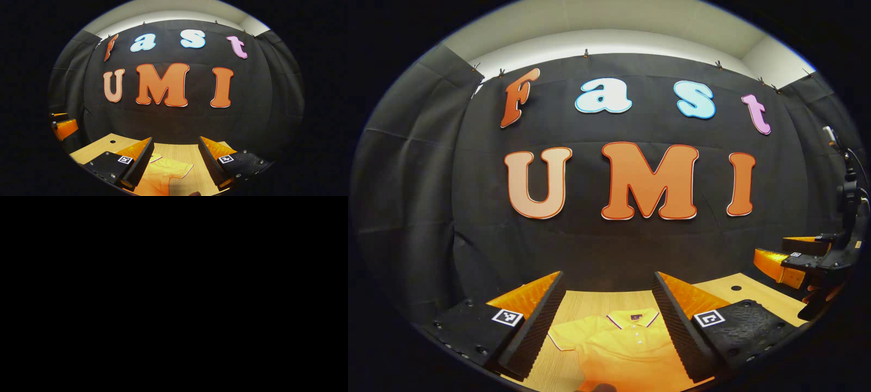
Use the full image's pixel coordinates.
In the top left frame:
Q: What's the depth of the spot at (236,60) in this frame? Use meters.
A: 0.502 m
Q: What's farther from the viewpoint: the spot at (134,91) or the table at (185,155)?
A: The spot at (134,91)
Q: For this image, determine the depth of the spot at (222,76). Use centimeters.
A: 51.8 cm
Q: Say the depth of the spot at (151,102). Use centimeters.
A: 57.1 cm
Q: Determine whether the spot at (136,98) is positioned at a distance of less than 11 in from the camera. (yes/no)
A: No
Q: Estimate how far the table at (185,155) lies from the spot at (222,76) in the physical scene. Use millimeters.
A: 662 mm
